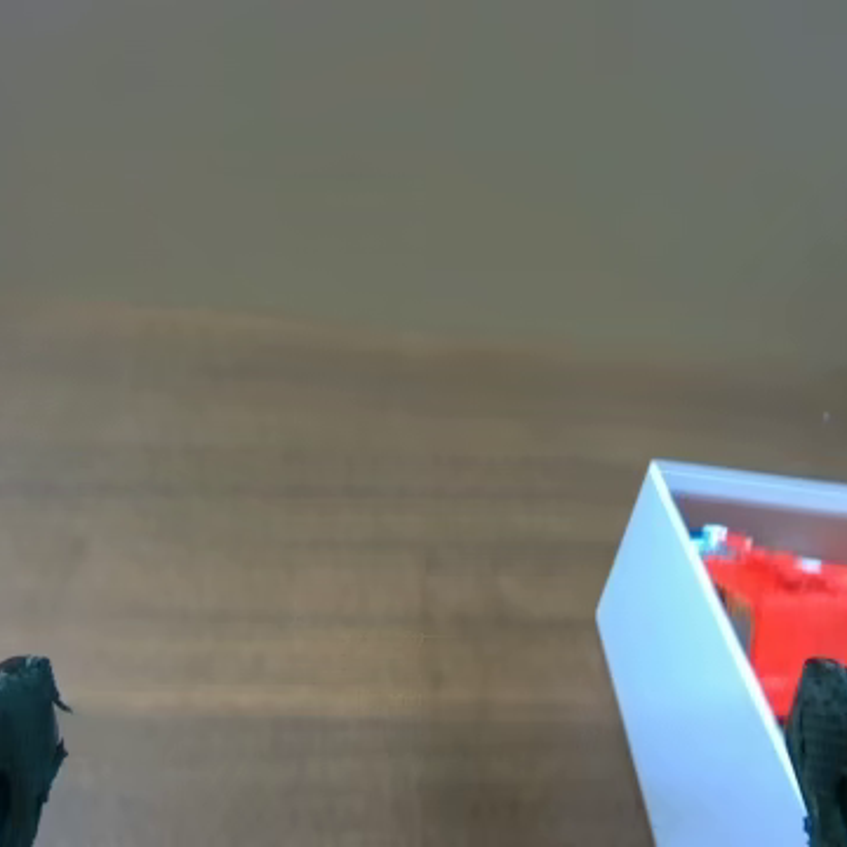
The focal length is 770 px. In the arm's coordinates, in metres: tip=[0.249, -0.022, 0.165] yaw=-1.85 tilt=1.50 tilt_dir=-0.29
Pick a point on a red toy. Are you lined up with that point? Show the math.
Red toy: pixel (794, 598)
Where the gripper would land if lowered straight down: below the picture
Gap right in the picture ≈ 0.144 m
Gap up in the picture ≈ 0.134 m
Picture right, in the arm's axes = (cos(yaw), sin(yaw)) = (cos(-1.85), sin(-1.85)) = (-0.276, -0.961)
Picture up, in the arm's axes = (-sin(yaw), cos(yaw)) = (0.961, -0.276)
Move = gap right * picture right + gap up * picture up = 0.144 * (-0.276, -0.961) + 0.134 * (0.961, -0.276) = (0.089, -0.175) m
Target = tip + move = (0.249, -0.022) + (0.089, -0.175) = (0.338, -0.197) m
Distance to move = sqrt(0.089^2 + (-0.175)^2) = 0.196 m
Lined up (within 0.02 m)? 0.196 >= 0.02, so no
